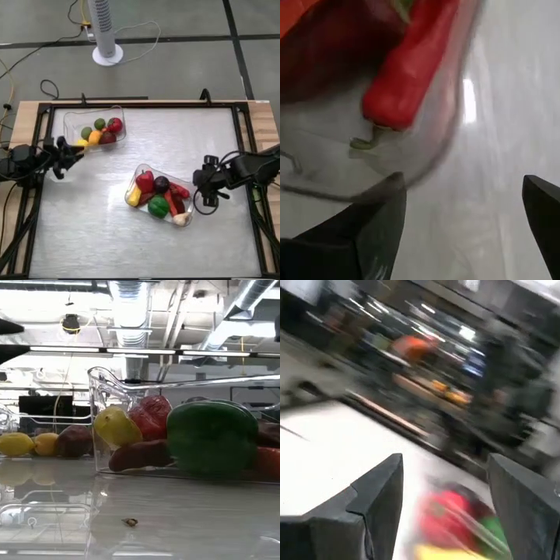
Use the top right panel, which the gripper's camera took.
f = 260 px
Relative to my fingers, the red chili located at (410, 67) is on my left.
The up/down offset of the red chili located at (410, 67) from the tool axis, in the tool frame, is 1.8 inches up.
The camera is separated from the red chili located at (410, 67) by 6.0 inches.
